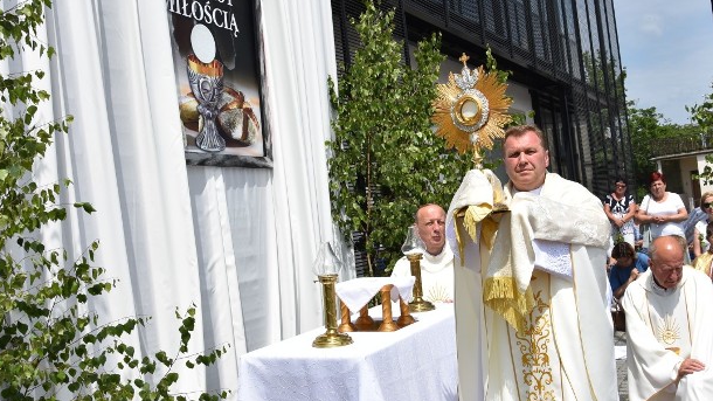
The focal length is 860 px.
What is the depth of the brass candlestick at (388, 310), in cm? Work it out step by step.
Edge pixels: (388, 284), (388, 332)
Physical size ~ 26.6 cm
Apparent size = 332 - 284 = 48 px
Distance = focal length * physical size / apparent size = 860 * 26.6 / 48 = 476.6 cm
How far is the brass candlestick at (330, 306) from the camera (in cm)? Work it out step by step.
Edge pixels: (332, 273), (332, 348)
Physical size ~ 39.1 cm
Apparent size = 348 - 273 = 75 px
Distance = focal length * physical size / apparent size = 860 * 39.1 / 75 = 448.3 cm
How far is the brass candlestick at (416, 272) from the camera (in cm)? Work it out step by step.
Edge pixels: (410, 252), (423, 312)
Physical size ~ 38.6 cm
Apparent size = sqrt((423 - 410)**2 + (312 - 252)**2) = 61 px
Distance = focal length * physical size / apparent size = 860 * 38.6 / 61 = 544.2 cm
